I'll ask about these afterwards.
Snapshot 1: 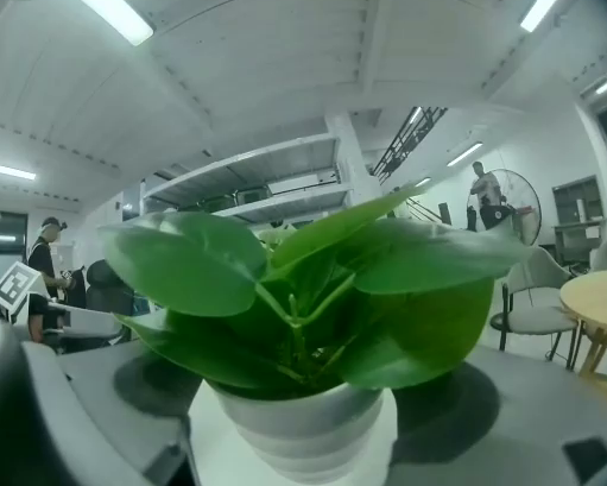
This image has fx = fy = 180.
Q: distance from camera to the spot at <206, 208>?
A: Roughly 1.40 m from the viewpoint.
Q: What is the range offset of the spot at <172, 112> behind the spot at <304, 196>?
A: About 0.29 m.
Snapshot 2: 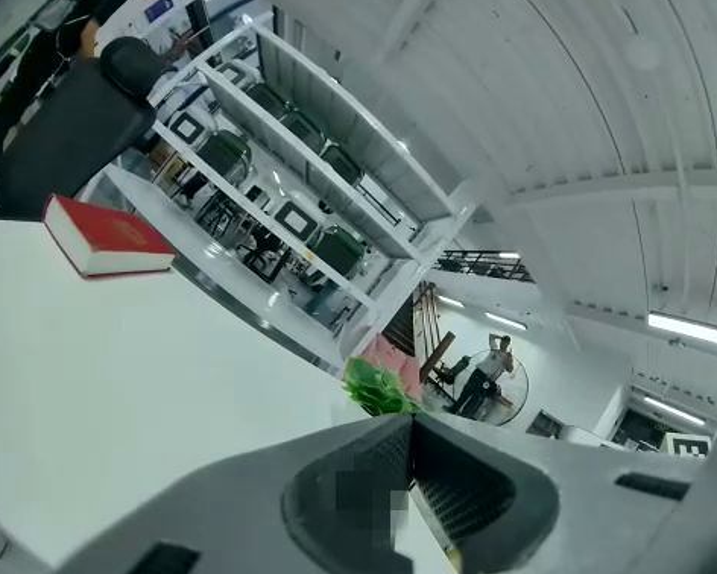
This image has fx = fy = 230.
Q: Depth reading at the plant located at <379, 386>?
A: About 0.37 m.
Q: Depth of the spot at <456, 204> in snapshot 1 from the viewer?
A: Close to 3.69 m.
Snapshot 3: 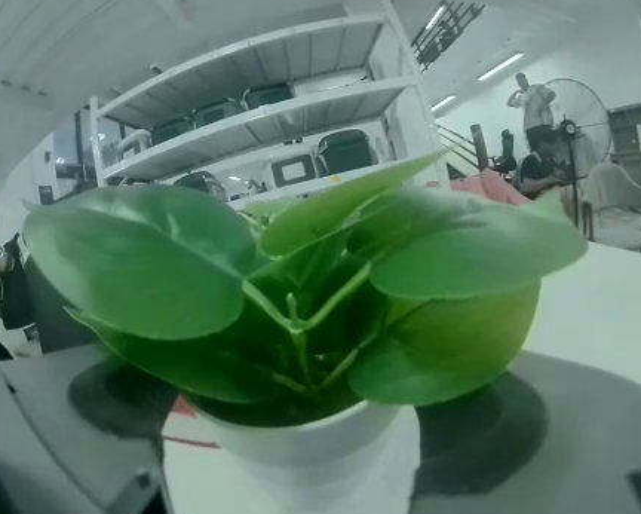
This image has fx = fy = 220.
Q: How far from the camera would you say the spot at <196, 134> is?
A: 0.92 m from the camera.
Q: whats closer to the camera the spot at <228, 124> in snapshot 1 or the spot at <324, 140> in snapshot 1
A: I'd say the spot at <324, 140> in snapshot 1.
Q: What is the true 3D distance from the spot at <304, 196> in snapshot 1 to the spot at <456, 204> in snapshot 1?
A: Somewhere around 4.62 m.
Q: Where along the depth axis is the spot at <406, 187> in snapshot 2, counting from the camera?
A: Looks like 1.63 m.
